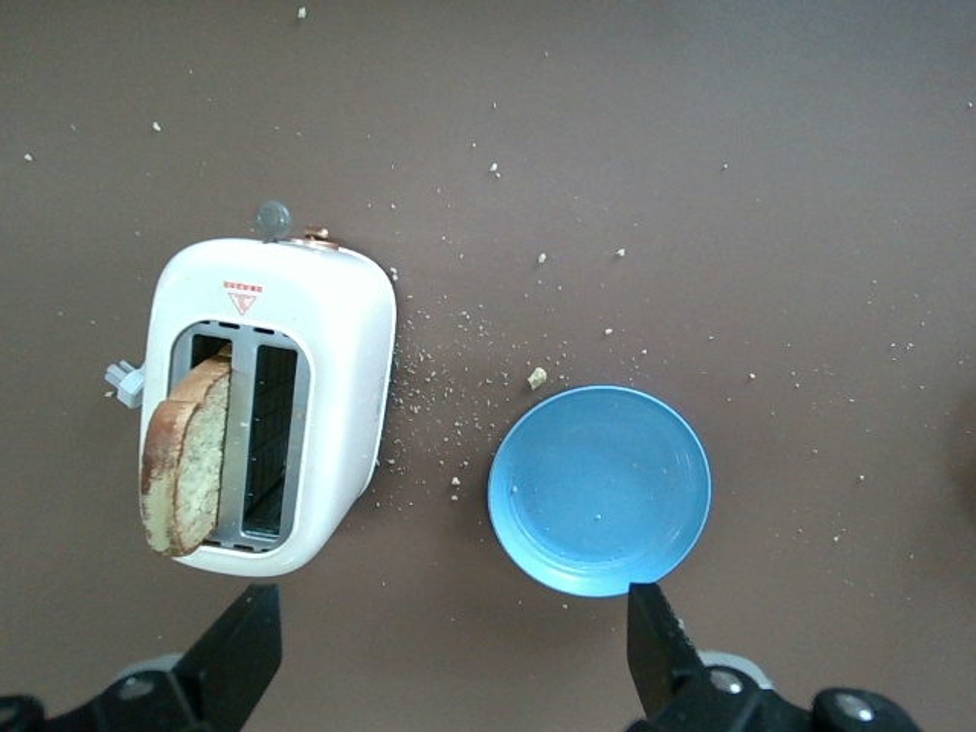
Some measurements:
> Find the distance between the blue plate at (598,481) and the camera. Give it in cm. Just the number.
54.0
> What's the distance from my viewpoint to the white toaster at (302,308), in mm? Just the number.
358
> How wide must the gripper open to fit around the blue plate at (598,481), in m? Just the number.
0.196
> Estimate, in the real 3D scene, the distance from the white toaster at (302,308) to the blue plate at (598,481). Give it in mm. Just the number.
312
